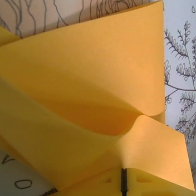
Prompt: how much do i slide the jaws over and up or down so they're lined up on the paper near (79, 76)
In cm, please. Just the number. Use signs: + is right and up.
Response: (-1.4, +4.9)

